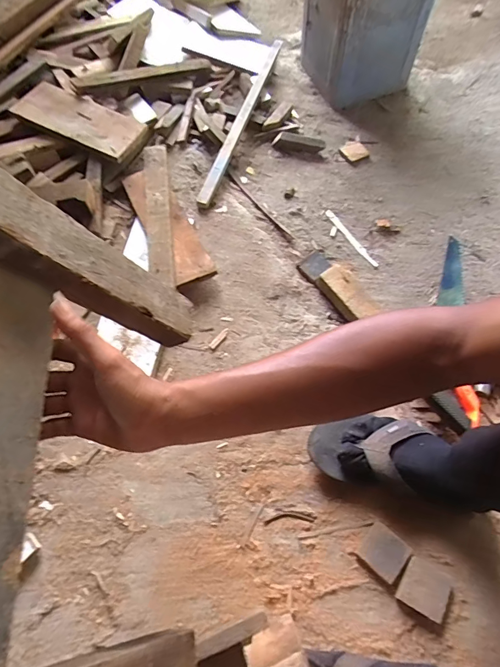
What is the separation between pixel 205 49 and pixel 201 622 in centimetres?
132.0

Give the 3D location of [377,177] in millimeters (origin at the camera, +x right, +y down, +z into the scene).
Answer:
(302, -368, 957)

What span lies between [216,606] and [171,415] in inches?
14.60

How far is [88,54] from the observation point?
1.044m

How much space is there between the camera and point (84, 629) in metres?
0.541

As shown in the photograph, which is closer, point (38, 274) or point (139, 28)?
point (38, 274)

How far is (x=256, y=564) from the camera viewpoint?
0.569 m

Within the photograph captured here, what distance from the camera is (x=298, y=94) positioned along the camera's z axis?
3.633 feet

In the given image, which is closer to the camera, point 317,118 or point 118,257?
point 118,257

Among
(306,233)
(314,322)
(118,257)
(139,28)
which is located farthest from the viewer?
(139,28)

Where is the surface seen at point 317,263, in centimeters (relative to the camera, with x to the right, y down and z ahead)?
(14.1, -14.6, 84.2)

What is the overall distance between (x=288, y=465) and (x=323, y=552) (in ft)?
0.421

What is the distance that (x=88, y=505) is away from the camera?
61.0cm

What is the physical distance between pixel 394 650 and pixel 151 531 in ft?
1.172

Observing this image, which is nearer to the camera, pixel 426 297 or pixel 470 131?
pixel 426 297

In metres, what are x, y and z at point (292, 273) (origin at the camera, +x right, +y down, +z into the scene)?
(0.085, -0.121, 0.817)

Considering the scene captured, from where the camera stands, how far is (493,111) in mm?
1090

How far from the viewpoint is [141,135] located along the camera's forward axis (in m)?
0.903

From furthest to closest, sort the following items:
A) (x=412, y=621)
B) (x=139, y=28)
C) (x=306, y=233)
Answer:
(x=139, y=28) → (x=306, y=233) → (x=412, y=621)

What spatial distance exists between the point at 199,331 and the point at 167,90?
0.675 meters

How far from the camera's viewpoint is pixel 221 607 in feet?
1.796

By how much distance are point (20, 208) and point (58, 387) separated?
0.155 m

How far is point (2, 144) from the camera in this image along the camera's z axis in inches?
35.25
